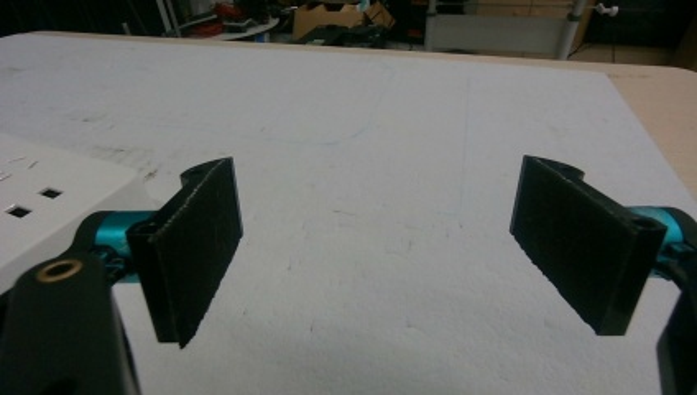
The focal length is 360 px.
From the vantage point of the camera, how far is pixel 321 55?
1.345ft

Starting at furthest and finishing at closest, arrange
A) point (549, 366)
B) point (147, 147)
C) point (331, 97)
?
point (331, 97) > point (147, 147) > point (549, 366)

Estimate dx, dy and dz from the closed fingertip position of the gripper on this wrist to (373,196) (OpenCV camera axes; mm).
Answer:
(6, -7, 89)

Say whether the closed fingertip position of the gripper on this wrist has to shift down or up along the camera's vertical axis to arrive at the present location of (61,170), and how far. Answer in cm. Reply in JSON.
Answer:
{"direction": "up", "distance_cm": 2.0}

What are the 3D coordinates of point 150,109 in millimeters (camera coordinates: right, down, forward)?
(-171, -76, 307)

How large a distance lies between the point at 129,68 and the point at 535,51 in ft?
5.68

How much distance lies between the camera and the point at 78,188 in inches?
6.49

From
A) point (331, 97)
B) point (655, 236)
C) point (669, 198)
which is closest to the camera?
point (655, 236)

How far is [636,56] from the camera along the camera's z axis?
2017mm

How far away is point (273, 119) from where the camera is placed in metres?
0.28

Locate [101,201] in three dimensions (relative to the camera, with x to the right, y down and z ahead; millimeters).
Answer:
(-111, 2, 159)

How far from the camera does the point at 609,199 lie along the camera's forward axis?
0.255ft

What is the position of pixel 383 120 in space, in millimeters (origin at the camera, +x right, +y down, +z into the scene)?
(27, -58, 273)

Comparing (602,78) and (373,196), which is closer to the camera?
(373,196)

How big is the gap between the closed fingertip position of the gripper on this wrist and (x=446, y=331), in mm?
58

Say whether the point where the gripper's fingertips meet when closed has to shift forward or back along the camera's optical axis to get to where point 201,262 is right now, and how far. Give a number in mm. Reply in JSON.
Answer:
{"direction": "back", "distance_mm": 30}

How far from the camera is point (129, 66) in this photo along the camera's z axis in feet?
1.32

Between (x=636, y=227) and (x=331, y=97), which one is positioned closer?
(x=636, y=227)

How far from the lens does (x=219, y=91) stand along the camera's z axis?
333 millimetres

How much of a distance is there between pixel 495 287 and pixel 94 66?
1.578 feet

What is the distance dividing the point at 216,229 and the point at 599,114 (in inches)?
11.62

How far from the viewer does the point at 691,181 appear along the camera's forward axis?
20.2cm

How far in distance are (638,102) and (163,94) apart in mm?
410

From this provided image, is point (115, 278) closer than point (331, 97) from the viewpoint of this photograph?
Yes

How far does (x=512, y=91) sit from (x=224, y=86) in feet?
0.87

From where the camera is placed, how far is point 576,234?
82mm
